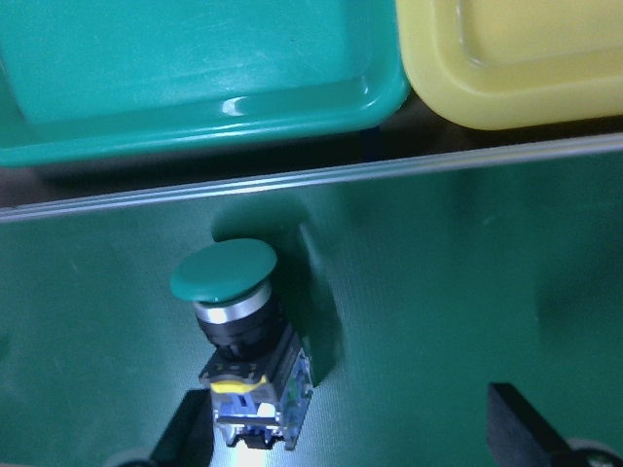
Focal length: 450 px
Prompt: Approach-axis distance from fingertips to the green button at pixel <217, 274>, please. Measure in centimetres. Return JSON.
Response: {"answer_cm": 0.6}

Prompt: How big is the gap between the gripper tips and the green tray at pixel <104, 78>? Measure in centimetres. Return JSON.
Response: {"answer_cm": 20.5}

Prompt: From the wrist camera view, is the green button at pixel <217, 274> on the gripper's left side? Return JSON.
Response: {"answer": true}

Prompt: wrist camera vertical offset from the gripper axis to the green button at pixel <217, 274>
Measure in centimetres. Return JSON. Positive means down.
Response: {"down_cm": -4.2}

